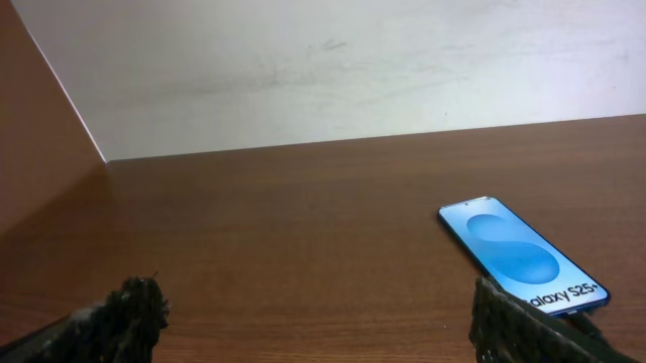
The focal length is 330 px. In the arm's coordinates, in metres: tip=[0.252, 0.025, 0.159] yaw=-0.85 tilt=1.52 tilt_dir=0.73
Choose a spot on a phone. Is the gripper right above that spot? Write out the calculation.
Phone: at (532, 270)
Where the gripper would land: below the picture
Error right in the picture ≈ 0.165 m
Error up in the picture ≈ 0.149 m
Picture right, in the arm's axes = (cos(yaw), sin(yaw)) = (cos(-0.85), sin(-0.85)) = (0.660, -0.751)
Picture up, in the arm's axes = (-sin(yaw), cos(yaw)) = (0.751, 0.660)
Move = error right × picture right + error up × picture up = 0.165 × (0.660, -0.751) + 0.149 × (0.751, 0.660) = (0.221, -0.026) m
Target = tip + move = (0.252, 0.025) + (0.221, -0.026) = (0.473, -0.001) m
Length of the move = √(0.221² + (-0.026)²) = 0.223 m
Lined up (within 0.02 m)? 0.223 ≥ 0.02, so no
